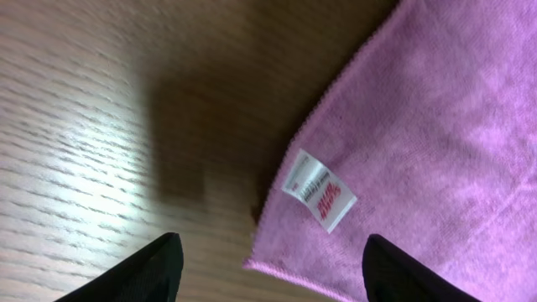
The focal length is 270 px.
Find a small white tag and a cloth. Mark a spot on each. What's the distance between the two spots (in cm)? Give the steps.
Small white tag: pixel (312, 184), depth ≈ 12.9 cm
Cloth: pixel (418, 128), depth ≈ 13.8 cm
Gap across the image ≈ 6.2 cm
Depth gap = 13.8 − 12.9 = 0.9 cm
Distance = √(gap across the image² + depth gap²) = √(6.2² + 0.9²) = 6.3 cm
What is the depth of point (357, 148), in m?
0.133
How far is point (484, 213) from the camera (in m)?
0.174
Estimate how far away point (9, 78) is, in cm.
8.8
